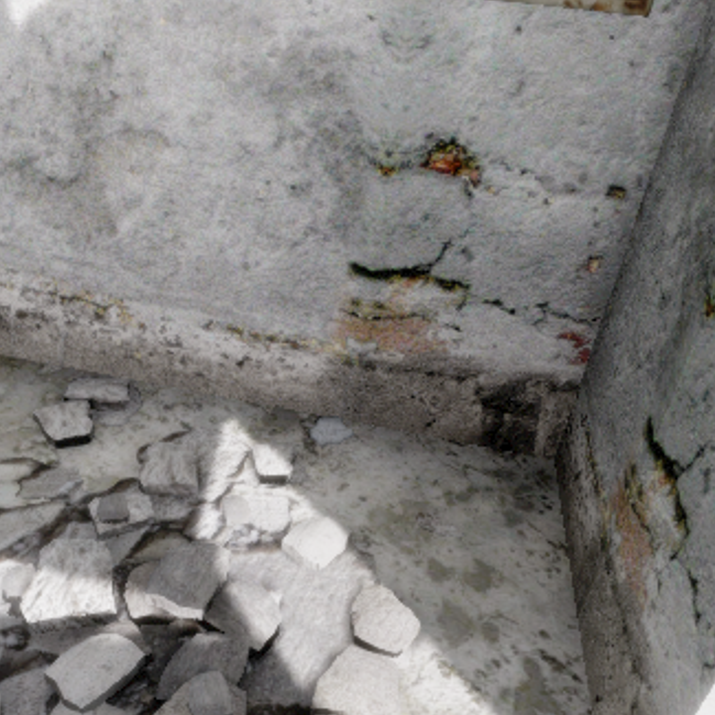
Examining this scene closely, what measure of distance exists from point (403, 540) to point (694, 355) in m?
1.31

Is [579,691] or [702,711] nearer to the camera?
[702,711]

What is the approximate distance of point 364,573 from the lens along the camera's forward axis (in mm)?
2600

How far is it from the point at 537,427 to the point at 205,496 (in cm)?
158

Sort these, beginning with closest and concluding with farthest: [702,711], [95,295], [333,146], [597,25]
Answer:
1. [702,711]
2. [597,25]
3. [333,146]
4. [95,295]

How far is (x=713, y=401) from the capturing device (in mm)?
1835

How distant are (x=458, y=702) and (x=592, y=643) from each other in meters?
0.51

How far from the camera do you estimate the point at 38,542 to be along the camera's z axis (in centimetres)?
250

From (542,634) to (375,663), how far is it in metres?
0.66

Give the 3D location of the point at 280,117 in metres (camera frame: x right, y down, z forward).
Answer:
(-0.32, -0.96, 2.90)

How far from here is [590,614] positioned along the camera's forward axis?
7.97ft

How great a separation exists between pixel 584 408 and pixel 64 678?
226 centimetres

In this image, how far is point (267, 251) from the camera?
3.17 metres

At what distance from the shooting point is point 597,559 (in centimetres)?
248

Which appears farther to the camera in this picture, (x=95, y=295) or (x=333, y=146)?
(x=95, y=295)

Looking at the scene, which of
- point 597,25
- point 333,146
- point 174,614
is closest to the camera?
point 174,614

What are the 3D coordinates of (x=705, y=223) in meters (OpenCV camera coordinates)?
(1.00, -0.38, 2.15)

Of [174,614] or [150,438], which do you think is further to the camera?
[150,438]

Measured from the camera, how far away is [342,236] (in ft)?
10.1

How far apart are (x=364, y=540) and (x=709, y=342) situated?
1.45 meters

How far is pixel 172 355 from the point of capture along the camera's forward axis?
3490 mm

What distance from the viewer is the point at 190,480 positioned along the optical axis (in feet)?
9.33

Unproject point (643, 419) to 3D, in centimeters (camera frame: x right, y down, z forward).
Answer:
(91, 21, 232)
